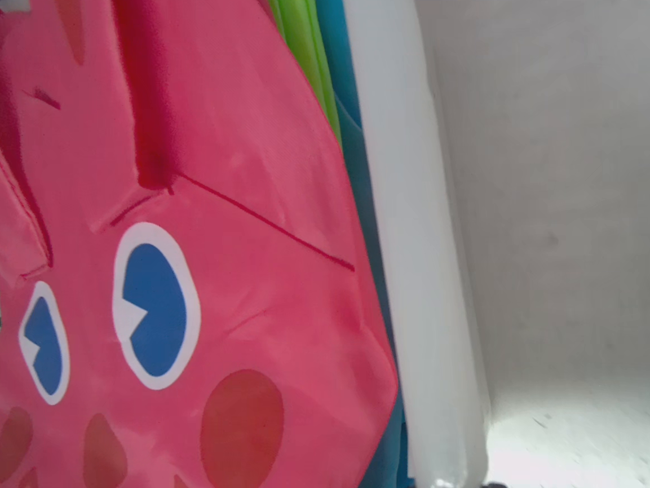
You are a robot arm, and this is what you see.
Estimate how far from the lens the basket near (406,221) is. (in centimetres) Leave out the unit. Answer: 7.2
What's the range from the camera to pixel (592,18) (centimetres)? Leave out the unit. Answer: 13.9
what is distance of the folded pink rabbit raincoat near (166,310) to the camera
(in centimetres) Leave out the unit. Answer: 14.5
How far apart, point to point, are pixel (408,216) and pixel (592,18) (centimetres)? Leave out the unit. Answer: 13.9
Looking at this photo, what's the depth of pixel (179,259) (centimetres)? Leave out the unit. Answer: 14.0
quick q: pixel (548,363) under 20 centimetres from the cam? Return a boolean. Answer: True
